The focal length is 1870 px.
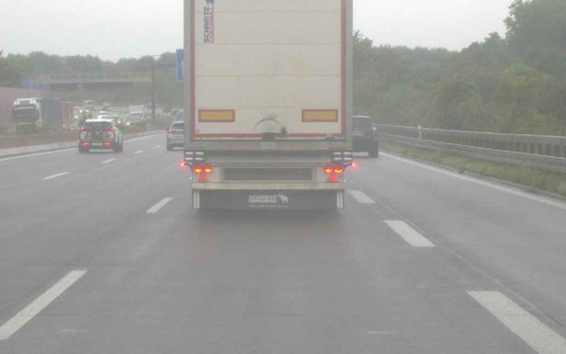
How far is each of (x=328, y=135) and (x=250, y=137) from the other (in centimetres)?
115

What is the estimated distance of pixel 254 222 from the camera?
91.1ft

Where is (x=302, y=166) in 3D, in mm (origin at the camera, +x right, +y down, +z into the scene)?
(294, -158, 27653)

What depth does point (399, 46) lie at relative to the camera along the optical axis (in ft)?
90.8

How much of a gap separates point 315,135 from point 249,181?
119 cm

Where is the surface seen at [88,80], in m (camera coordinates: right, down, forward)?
(-2.87, -1.41, 27.58)

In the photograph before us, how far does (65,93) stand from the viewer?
2765 centimetres

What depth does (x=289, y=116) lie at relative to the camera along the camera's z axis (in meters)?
27.8

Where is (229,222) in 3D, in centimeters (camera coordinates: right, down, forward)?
(-80, 66, 2779)

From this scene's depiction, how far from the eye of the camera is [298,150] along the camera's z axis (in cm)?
2775

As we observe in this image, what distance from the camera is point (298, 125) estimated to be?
27793 mm

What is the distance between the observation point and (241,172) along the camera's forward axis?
27.8m

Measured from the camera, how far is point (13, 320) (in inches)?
569

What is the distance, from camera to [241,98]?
91.1 ft
